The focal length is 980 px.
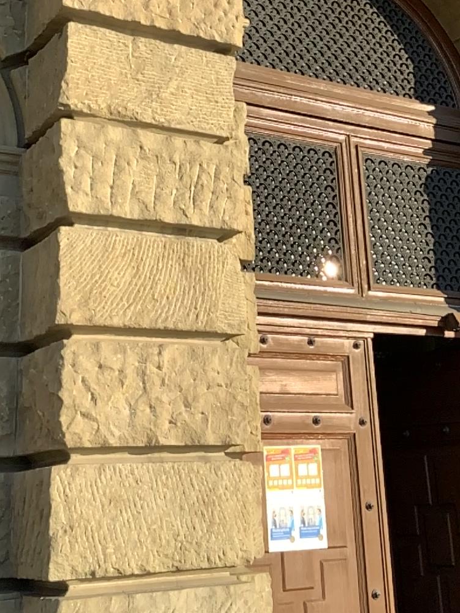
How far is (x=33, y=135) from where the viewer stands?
456cm

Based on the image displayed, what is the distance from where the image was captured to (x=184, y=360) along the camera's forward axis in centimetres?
452

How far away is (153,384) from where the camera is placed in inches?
174

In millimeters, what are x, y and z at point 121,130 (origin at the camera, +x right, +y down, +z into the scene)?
(-516, -825, 4565)

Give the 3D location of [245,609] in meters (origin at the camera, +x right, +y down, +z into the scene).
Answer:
(0.07, 1.30, 4.44)

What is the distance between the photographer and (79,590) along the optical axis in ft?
13.3

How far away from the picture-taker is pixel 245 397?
458 cm

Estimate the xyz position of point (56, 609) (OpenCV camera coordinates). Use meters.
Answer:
(-0.68, 1.17, 4.02)

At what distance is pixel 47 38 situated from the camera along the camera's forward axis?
464cm

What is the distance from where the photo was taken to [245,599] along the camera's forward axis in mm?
4448

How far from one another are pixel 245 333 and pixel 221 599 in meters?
1.16

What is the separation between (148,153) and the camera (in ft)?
15.2

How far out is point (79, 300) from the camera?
432 centimetres
